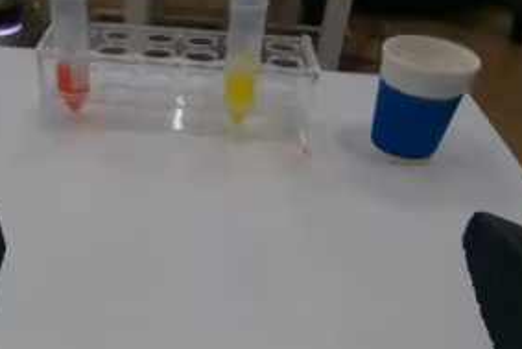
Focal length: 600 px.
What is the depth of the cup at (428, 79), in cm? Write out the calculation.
Physical size: about 10.2 cm
Edges: (418, 158), (434, 37)
Size in the image = sqrt((434 - 418)^2 + (158 - 37)^2) = 122 px
Distance from the camera = focal length * physical size / size in the image = 600 * 10.2 / 122 = 50.2 cm
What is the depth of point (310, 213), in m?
0.472
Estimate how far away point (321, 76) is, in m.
0.670
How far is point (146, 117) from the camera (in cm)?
57.4
